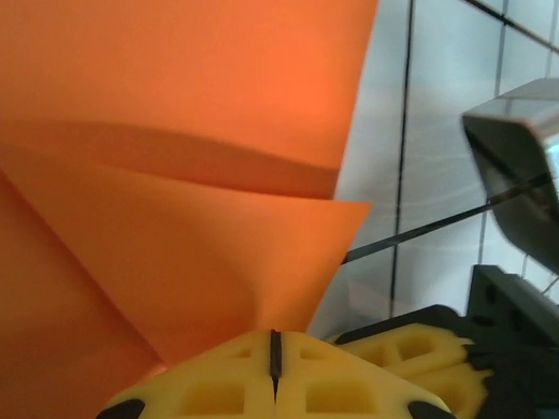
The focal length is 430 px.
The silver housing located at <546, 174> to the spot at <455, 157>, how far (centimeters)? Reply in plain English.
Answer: Straight-line distance, the silver housing located at <546, 174> to the spot at <455, 157>: 11.4 centimeters.
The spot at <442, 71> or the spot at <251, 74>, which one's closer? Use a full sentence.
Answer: The spot at <251, 74> and the spot at <442, 71> differ in depth, and the closer of them is the spot at <251, 74>.
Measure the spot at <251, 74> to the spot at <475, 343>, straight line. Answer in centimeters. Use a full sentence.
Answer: The direct distance between the spot at <251, 74> and the spot at <475, 343> works out to 9.1 centimeters.
